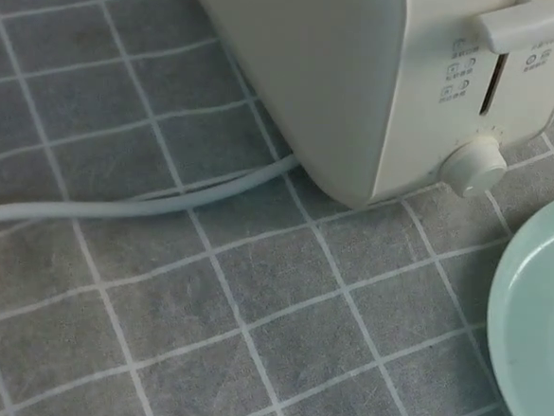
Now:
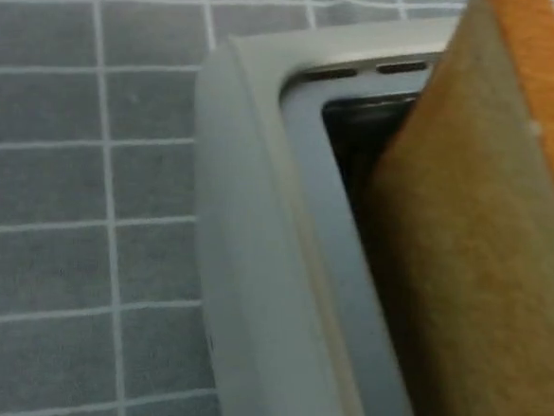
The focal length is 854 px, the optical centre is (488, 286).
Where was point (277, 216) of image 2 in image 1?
out of view
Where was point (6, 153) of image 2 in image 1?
out of view
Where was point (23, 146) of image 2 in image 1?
out of view
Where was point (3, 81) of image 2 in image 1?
out of view
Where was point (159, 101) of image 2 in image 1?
out of view
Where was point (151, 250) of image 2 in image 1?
out of view
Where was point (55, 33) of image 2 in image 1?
out of view
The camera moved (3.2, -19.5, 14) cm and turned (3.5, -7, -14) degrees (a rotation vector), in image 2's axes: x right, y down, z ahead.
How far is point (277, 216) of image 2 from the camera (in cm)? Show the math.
Same point in image 1: out of view, so can't triangulate
Depth ≈ 18.4 cm
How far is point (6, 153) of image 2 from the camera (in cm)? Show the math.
Same point in image 1: out of view, so can't triangulate
Depth ≈ 34.9 cm
